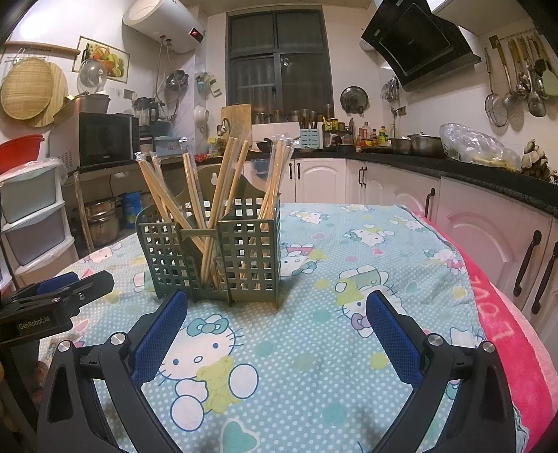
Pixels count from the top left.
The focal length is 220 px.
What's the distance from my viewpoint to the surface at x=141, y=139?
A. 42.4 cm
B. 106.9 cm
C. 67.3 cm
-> B
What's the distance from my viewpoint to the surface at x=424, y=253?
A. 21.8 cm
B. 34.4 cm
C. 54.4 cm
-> B
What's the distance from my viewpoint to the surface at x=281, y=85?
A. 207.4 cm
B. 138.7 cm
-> A
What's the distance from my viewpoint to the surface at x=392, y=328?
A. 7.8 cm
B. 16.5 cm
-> A
